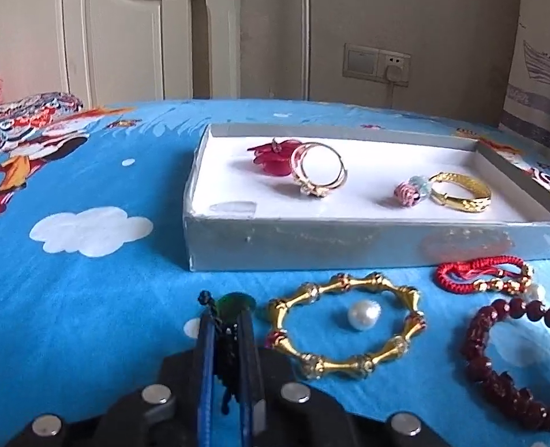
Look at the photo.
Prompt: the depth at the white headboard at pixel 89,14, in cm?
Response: 78.0

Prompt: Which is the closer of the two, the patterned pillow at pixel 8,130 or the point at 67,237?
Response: point at 67,237

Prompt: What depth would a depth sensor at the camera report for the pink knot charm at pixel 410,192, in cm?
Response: 24.4

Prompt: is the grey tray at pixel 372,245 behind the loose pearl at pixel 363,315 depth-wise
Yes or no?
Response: yes

